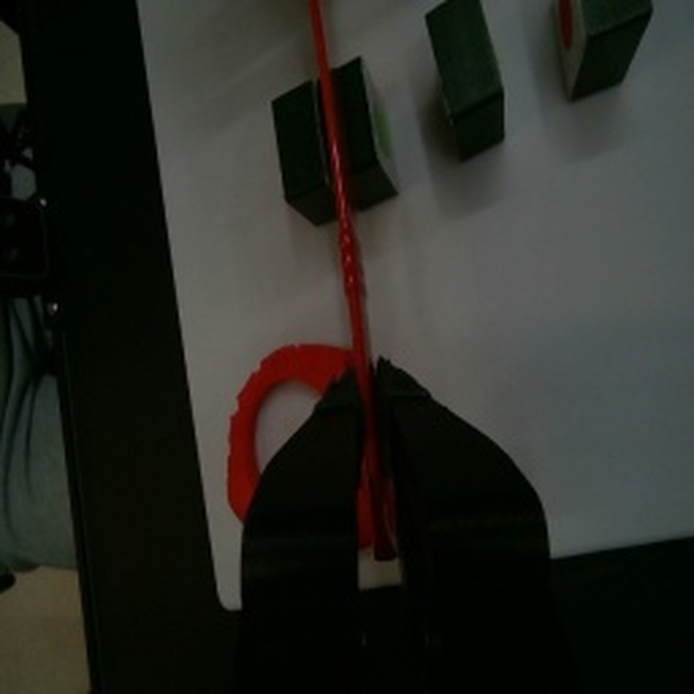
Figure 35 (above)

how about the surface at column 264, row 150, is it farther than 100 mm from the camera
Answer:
yes
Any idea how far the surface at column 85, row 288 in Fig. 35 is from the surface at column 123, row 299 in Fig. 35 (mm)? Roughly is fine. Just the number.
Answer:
34
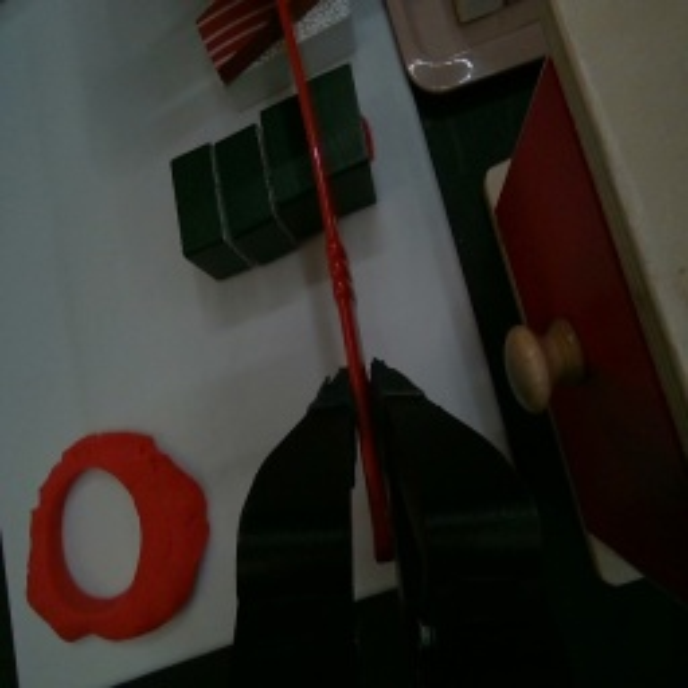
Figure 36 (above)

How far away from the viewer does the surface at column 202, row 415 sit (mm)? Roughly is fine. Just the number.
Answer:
226
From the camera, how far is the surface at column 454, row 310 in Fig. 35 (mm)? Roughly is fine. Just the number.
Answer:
204
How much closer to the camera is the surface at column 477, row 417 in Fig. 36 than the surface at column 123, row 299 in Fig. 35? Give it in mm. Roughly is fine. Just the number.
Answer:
69
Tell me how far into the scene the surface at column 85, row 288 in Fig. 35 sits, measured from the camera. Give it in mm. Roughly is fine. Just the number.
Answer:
282
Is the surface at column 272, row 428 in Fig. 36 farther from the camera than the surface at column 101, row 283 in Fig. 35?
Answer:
no
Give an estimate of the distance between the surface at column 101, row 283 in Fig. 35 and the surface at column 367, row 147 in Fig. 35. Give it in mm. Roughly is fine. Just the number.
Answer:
200
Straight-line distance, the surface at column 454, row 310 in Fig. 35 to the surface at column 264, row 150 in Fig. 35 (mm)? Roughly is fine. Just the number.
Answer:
128
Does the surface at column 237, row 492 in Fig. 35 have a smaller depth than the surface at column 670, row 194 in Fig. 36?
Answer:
no
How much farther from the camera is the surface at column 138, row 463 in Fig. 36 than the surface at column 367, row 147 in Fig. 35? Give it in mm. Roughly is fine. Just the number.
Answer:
44
